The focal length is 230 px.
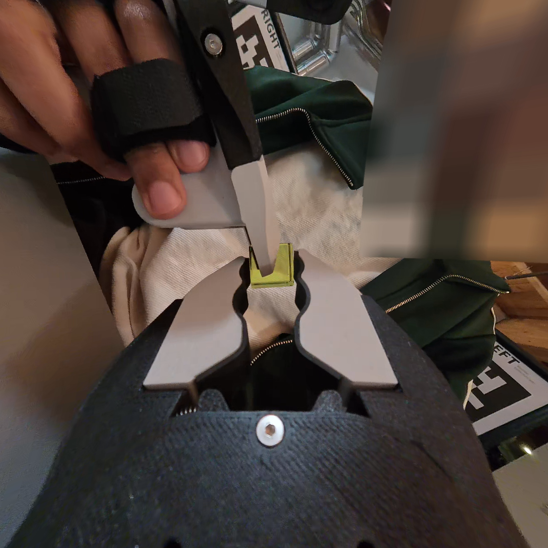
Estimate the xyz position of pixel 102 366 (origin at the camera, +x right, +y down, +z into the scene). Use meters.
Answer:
(-0.081, 0.044, 0.108)

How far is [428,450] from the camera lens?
1.97 inches

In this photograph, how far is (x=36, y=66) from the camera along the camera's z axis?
78mm

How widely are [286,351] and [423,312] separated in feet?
0.567

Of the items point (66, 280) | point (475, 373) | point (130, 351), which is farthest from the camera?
point (475, 373)

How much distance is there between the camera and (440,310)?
274mm

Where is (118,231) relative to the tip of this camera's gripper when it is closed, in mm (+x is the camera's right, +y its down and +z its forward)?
(-182, -42, 128)

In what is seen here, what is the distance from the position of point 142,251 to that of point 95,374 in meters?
0.183

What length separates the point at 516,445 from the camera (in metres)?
3.638

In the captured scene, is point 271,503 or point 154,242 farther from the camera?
point 154,242

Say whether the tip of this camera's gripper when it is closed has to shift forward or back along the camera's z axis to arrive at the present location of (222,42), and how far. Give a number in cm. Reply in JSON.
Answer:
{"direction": "back", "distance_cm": 6.8}

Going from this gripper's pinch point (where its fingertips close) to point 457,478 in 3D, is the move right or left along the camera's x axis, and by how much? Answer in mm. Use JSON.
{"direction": "right", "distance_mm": 38}

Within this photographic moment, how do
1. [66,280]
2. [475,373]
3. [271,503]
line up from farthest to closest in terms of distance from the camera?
[475,373]
[66,280]
[271,503]

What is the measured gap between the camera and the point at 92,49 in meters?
0.083

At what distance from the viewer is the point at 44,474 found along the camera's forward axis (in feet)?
0.235

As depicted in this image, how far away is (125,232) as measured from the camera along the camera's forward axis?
0.280 m

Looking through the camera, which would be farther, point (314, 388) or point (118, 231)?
point (118, 231)

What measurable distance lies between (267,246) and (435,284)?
253 millimetres

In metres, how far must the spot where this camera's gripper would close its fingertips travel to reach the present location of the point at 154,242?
0.181

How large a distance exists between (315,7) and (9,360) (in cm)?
21.6

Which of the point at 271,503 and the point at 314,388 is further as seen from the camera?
the point at 314,388

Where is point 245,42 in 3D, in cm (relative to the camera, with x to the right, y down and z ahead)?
(-8.8, -70.5, 70.2)

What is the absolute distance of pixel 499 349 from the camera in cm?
59.5

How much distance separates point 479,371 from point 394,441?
1.015ft

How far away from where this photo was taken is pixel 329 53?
2.530 metres

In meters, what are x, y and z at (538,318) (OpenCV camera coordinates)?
(3.779, 0.634, 3.286)
